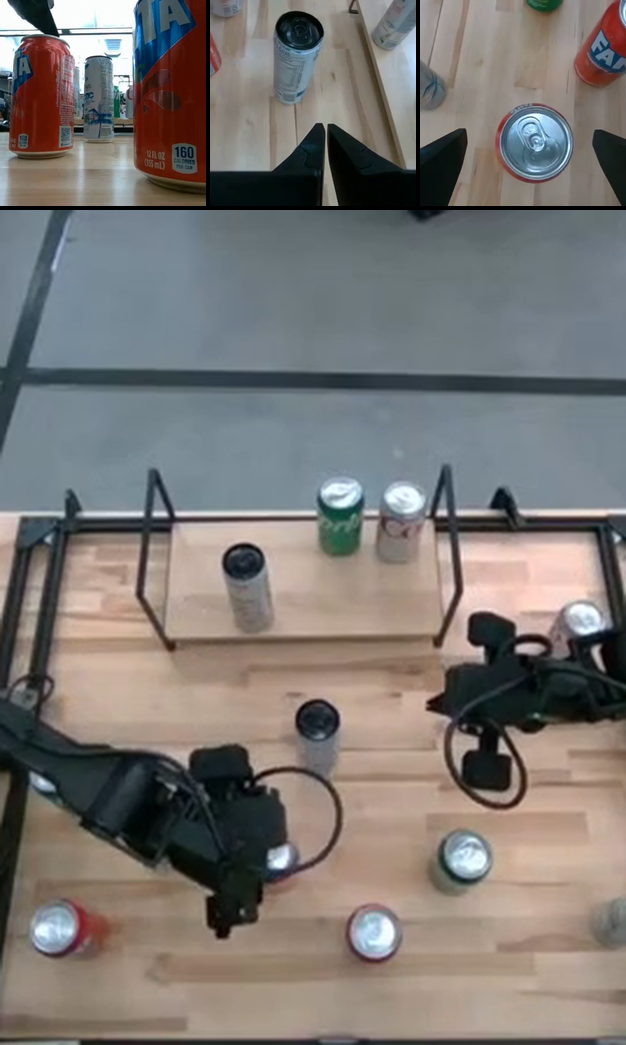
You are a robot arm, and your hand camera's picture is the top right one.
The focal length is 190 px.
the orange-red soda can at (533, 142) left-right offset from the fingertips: Right: 5 millimeters
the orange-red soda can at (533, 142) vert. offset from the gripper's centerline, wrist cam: Down: 18 millimeters
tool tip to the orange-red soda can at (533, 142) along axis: 24 millimeters
